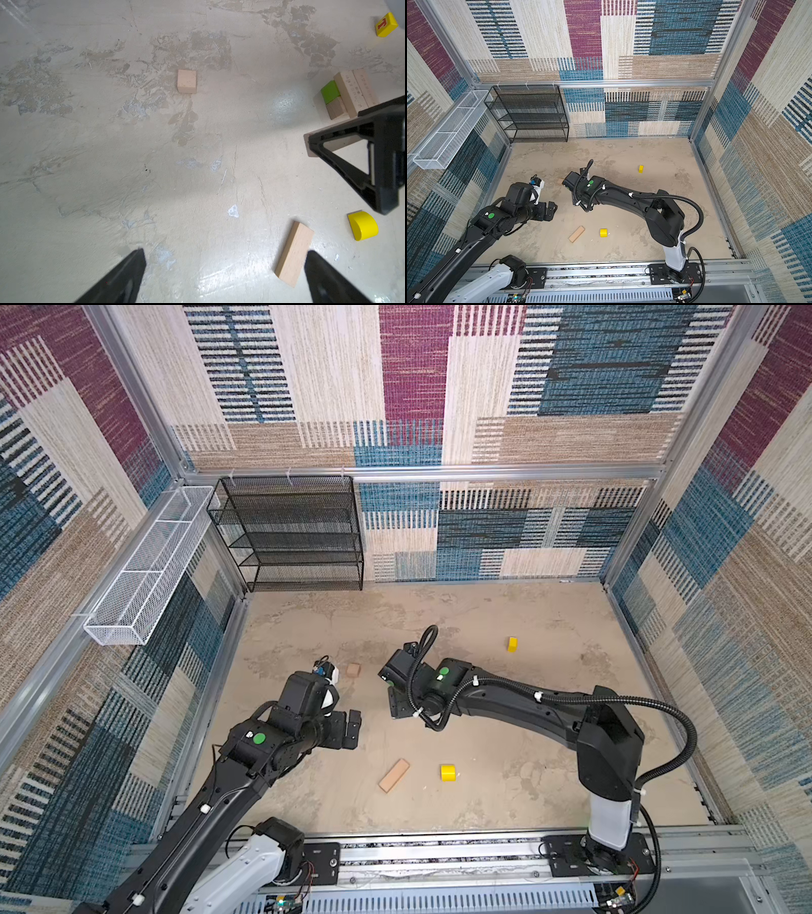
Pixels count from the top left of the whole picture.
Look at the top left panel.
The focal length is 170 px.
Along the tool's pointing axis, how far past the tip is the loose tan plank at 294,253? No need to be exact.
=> Approximately 0.09 metres.
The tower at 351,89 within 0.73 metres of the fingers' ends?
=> Yes
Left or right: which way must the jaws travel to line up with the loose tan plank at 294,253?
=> Right, I think.
